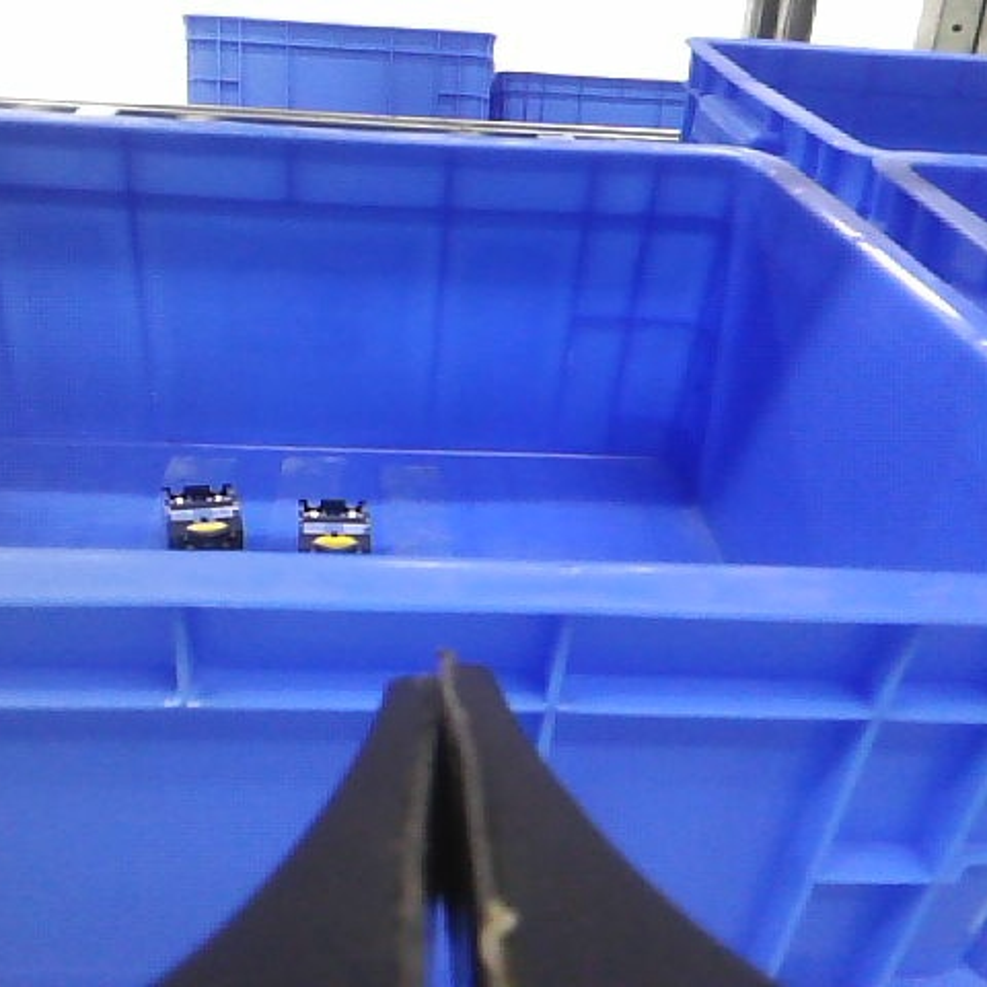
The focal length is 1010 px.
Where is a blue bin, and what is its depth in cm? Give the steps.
Location: (247, 62)
Edges: (189, 59), (489, 76)
Size in the image = √((489 - 189)² + (76 - 59)²) = 300 px
Physical size ≈ 41.2 cm
Depth = focal length × physical size / size in the image = 1010 × 41.2 / 300 = 138.7 cm
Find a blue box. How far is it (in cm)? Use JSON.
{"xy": [535, 97], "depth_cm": 169.6}
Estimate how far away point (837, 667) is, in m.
0.195
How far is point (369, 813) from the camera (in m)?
0.083
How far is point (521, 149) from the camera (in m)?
0.442
